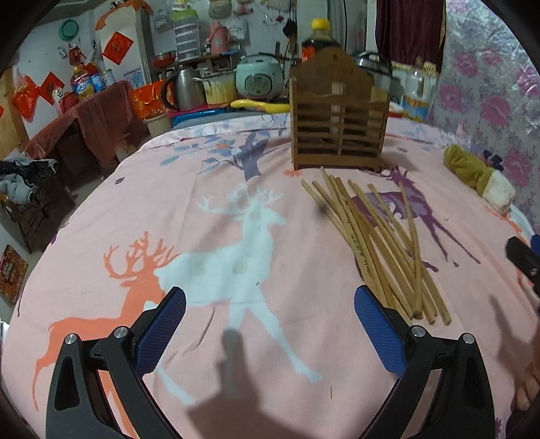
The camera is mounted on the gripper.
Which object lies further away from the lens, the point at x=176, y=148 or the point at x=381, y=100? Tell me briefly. Looks like the point at x=176, y=148.
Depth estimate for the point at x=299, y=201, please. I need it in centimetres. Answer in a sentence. Its depth is about 24.4 centimeters.
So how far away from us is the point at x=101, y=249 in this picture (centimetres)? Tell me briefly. 19.3 centimeters.
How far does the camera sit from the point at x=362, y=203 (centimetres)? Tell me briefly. Roughly 23.8 centimeters from the viewpoint.
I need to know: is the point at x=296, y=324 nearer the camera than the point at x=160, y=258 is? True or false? True
